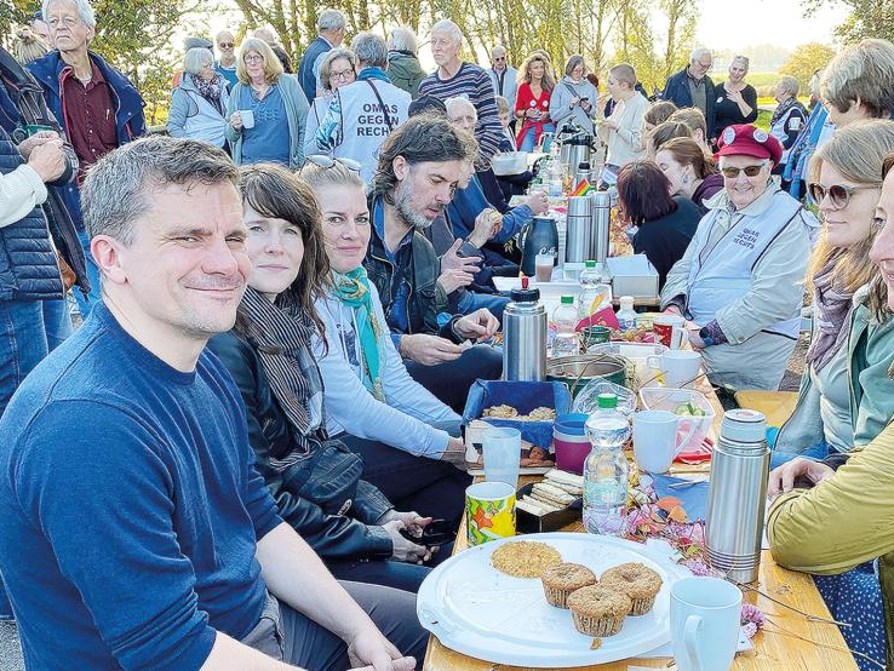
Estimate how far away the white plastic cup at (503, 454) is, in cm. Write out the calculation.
Edge pixels: (503, 427), (500, 482)
Actual span: about 13.0 cm
Span in the image = sqrt((503 - 500)^2 + (482 - 427)^2) = 55 px
Focal length: about 860 px
Distance from the camera = focal length * actual span / span in the image = 860 * 13.0 / 55 = 203.3 cm
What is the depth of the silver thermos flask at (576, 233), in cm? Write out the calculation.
Edge pixels: (579, 196), (577, 262)
Actual span: about 37.4 cm
Span in the image = sqrt((579 - 577)^2 + (262 - 196)^2) = 66 px
Distance from the camera = focal length * actual span / span in the image = 860 * 37.4 / 66 = 487.3 cm
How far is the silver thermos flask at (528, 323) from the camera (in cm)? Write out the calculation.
Edge pixels: (525, 277), (525, 381)
Actual span: about 32.0 cm
Span in the image = 381 - 277 = 104 px
Distance from the camera = focal length * actual span / span in the image = 860 * 32.0 / 104 = 264.6 cm
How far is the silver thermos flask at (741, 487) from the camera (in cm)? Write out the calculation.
Edge pixels: (746, 409), (730, 581)
Actual span: about 32.4 cm
Span in the image = sqrt((746 - 730)^2 + (581 - 409)^2) = 173 px
Distance from the camera = focal length * actual span / span in the image = 860 * 32.4 / 173 = 161.1 cm
